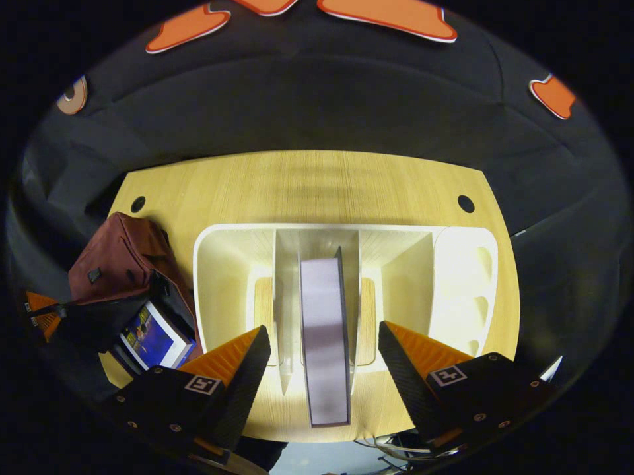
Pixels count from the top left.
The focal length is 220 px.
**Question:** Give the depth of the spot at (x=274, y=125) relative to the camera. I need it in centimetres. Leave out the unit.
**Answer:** 33.5

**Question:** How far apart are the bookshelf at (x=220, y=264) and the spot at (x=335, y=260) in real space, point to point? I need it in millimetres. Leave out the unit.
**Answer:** 171

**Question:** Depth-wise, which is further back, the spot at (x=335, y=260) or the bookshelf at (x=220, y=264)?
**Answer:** bookshelf at (x=220, y=264)

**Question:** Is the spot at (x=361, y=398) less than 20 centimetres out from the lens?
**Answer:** No

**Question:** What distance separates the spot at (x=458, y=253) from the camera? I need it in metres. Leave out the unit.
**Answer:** 0.196

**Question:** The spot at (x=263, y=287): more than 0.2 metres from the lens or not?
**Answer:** Yes

